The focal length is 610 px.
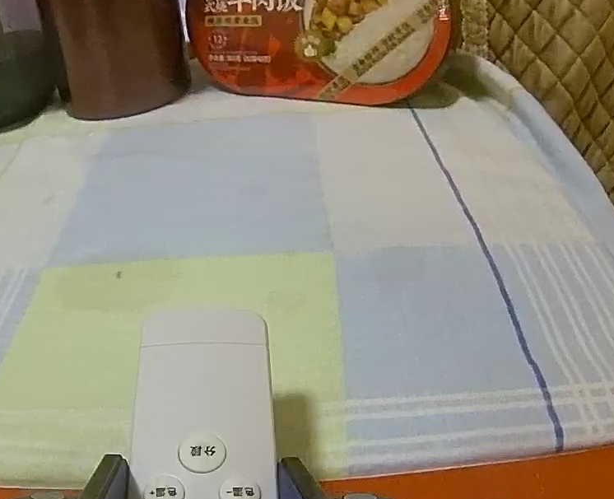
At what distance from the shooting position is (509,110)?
0.42 meters

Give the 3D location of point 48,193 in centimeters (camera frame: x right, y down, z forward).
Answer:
(-16.3, -3.8, 36.9)

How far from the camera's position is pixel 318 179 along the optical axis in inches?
14.16

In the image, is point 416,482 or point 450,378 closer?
point 416,482

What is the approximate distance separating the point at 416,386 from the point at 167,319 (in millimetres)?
105

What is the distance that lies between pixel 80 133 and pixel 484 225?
0.30 meters

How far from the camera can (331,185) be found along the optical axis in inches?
13.91

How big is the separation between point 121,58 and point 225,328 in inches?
13.68

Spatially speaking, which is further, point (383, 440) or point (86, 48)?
point (86, 48)

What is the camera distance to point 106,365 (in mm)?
241

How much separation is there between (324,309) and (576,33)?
39.6 centimetres

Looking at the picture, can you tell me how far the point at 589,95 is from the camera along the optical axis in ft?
1.71

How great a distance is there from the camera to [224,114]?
45.1 centimetres

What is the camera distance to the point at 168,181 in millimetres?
369

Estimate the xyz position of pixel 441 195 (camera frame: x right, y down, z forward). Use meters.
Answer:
(0.076, -0.031, 0.341)

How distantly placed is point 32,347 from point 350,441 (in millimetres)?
146

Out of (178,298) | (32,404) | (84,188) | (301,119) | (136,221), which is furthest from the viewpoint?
(301,119)

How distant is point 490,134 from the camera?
40.1cm

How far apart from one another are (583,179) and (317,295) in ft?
0.69

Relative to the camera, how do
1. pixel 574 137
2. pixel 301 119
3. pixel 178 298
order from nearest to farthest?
pixel 178 298 → pixel 301 119 → pixel 574 137

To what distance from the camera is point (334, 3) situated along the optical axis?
1.394 ft

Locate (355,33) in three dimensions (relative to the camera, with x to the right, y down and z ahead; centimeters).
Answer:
(3.8, -15.6, 42.8)

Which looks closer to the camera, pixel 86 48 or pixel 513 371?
pixel 513 371
